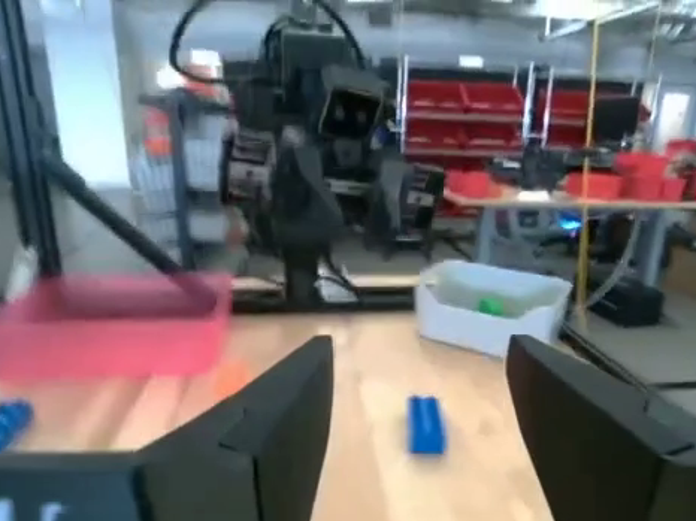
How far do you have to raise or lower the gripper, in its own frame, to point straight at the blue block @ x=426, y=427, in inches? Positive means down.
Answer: 9.0
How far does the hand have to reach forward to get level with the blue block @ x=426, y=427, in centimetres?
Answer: 26.1
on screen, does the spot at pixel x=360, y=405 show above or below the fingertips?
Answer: below
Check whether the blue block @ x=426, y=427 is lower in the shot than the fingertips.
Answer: yes
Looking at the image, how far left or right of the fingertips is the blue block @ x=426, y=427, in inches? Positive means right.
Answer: 1.4
